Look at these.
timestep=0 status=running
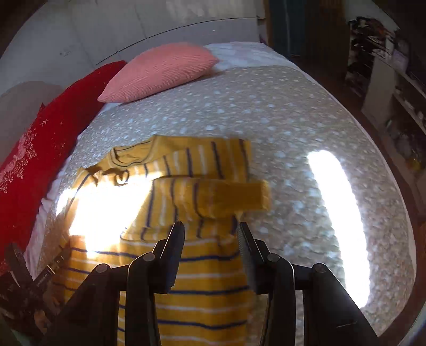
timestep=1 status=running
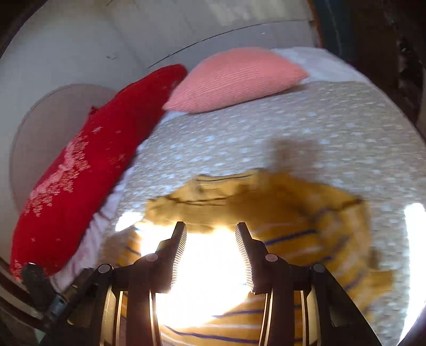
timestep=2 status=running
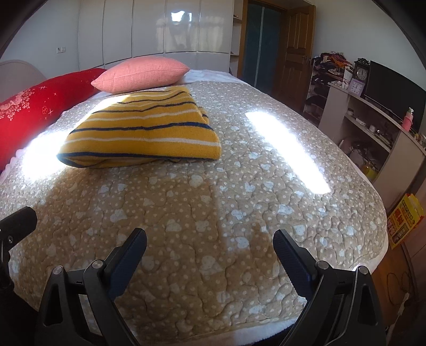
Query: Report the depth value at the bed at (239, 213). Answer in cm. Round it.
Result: 16
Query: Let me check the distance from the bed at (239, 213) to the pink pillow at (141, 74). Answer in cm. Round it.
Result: 64
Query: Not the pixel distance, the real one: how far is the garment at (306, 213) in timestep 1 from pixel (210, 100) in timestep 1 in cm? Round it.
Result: 38
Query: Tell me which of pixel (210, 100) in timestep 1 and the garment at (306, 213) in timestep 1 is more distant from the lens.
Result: pixel (210, 100) in timestep 1
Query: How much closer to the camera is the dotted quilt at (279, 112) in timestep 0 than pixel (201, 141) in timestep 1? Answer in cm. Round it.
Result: 10
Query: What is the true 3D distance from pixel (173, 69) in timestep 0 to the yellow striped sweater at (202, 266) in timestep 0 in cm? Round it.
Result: 50
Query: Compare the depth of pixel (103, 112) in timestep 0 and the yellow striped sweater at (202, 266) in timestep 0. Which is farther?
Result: pixel (103, 112) in timestep 0
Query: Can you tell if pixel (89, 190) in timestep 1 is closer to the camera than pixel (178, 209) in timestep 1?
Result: No.
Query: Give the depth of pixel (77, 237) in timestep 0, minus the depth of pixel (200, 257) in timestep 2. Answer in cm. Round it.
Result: 10
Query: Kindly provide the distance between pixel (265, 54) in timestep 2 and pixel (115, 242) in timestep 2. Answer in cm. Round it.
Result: 349
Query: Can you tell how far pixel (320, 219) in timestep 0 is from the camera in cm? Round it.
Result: 17
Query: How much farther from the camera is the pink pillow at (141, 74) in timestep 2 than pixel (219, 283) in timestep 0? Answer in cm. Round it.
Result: 34
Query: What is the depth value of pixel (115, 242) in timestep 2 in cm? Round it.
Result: 12
